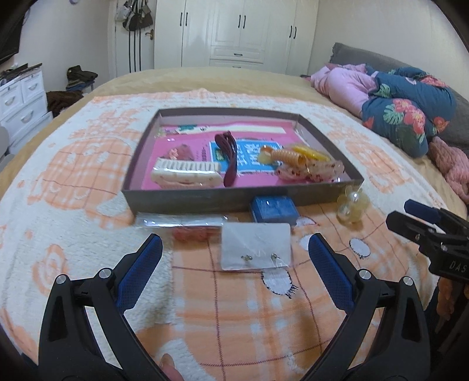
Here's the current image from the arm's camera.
[request] From the camera's viewpoint, does the small blue box at (266, 208) sit closer or farther than the maroon clip at (225, 140)?
[reply] closer
[request] The maroon clip at (225, 140) stays put; to reach it, must the shallow grey box at (219, 200) move farther from the camera or closer to it?
[reply] farther
[request] To get the maroon clip at (225, 140) to the shallow grey box at (219, 200), which way does it have to go in the frame: down or up?
[reply] down
